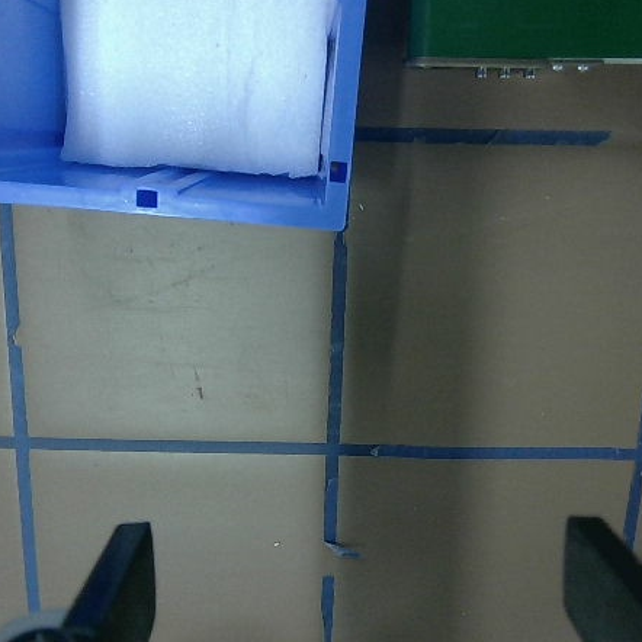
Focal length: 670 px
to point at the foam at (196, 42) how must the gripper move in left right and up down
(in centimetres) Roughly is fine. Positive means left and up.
(8, 18)
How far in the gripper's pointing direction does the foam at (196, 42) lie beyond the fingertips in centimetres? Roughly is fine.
28
